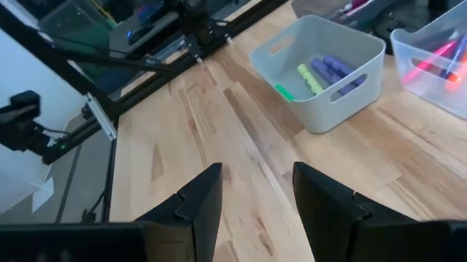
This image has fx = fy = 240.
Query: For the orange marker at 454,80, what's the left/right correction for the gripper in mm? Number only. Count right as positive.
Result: 225
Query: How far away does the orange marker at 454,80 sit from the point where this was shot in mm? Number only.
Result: 254
